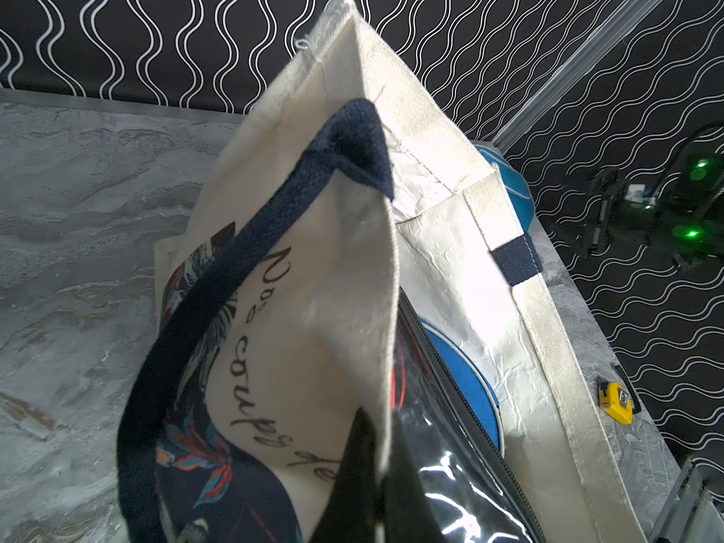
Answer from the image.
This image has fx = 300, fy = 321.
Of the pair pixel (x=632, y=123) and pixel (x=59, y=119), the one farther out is pixel (x=632, y=123).
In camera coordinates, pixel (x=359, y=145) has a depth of 0.10 m.
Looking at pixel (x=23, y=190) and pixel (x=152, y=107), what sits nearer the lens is pixel (x=23, y=190).
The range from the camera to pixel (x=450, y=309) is 0.29 m.
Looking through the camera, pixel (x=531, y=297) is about 0.27 m away.
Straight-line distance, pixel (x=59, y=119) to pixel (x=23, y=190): 0.09 m.
